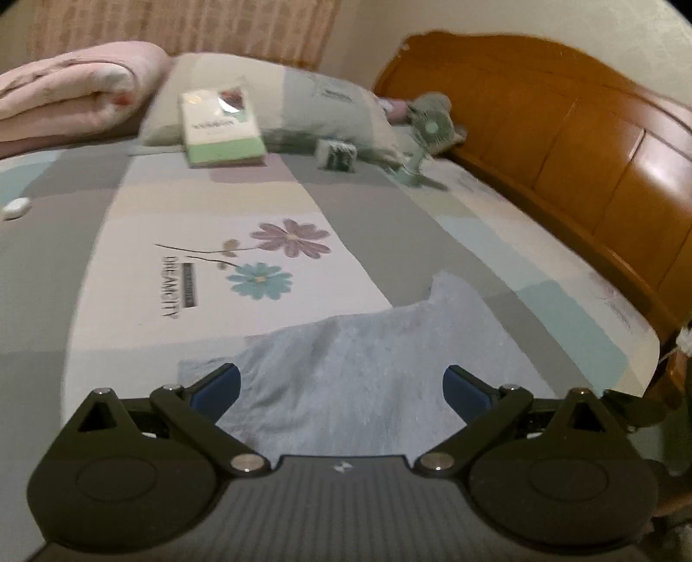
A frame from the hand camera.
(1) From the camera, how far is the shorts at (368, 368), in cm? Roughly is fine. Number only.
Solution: 24
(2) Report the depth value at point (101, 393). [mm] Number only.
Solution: 75
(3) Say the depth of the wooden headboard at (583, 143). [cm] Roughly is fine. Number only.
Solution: 71
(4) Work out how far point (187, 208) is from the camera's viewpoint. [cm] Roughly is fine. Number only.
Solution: 44
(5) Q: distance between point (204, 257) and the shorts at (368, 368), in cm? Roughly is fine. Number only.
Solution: 24
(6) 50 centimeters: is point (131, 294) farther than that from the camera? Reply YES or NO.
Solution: NO
